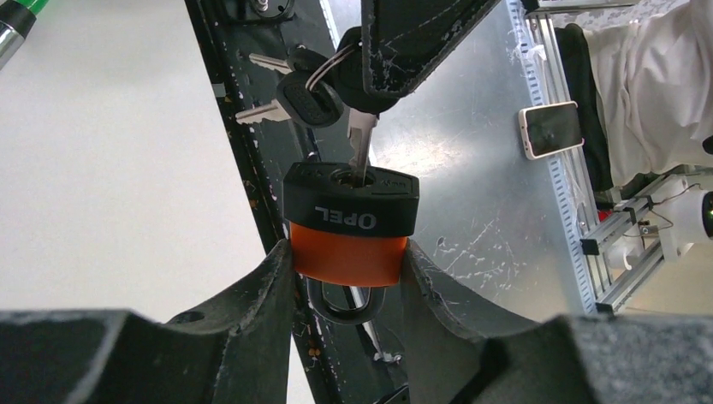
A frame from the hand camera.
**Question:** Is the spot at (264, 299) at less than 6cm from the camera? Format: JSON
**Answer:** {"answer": false}

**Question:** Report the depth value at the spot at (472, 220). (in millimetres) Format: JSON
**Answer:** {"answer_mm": 494}

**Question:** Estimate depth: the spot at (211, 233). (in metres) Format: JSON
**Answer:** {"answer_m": 0.323}

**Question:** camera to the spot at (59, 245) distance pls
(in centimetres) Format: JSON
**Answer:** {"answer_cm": 26.5}

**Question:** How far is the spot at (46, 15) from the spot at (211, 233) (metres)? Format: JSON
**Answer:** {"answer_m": 0.201}

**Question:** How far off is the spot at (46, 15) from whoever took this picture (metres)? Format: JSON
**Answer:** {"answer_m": 0.271}

